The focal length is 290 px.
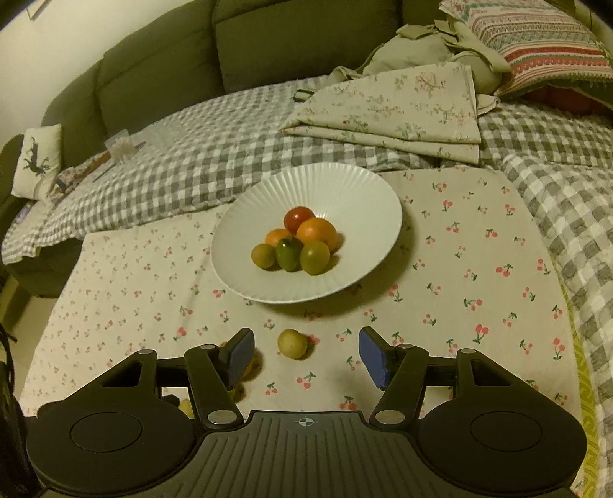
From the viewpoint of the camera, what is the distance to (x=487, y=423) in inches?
1.88

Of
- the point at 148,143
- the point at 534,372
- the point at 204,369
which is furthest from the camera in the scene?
the point at 148,143

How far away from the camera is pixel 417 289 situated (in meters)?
0.259

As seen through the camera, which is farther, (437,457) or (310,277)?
(310,277)

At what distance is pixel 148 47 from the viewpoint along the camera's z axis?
689 mm

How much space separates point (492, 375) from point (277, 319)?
231 millimetres

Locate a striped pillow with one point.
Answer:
[536,41]

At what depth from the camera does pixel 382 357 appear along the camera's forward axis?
0.310 feet

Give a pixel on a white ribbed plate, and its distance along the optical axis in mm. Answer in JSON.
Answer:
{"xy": [345, 191], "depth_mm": 339}

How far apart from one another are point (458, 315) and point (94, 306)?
508 millimetres

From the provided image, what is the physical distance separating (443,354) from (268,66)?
0.841m

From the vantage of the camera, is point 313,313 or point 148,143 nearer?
point 313,313

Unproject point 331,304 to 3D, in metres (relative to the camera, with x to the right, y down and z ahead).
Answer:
(0.022, 0.038, 0.276)

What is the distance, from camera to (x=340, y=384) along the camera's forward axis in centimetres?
22.3

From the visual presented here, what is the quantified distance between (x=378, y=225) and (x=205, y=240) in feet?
0.781

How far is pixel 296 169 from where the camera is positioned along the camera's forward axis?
37.3 centimetres

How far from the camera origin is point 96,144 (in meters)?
0.898

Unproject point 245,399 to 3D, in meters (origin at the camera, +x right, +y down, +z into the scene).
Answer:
(-0.057, 0.120, 0.233)

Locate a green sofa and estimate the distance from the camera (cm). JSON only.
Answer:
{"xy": [160, 69], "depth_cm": 72.4}

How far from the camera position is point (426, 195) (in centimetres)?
31.9
